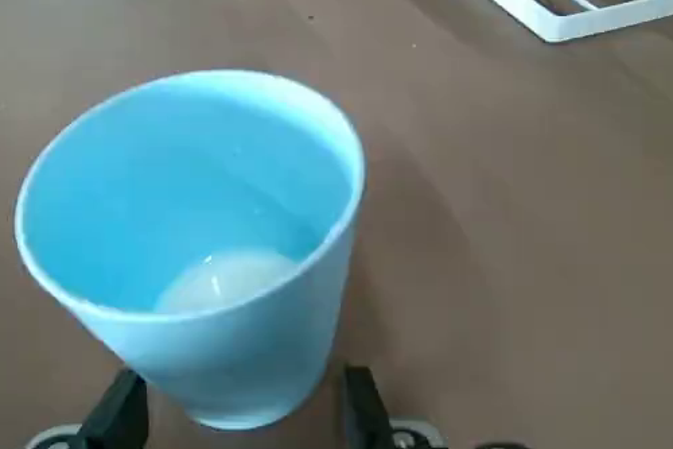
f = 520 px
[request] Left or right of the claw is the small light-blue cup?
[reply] Left
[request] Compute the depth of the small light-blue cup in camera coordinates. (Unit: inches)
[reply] 6 inches
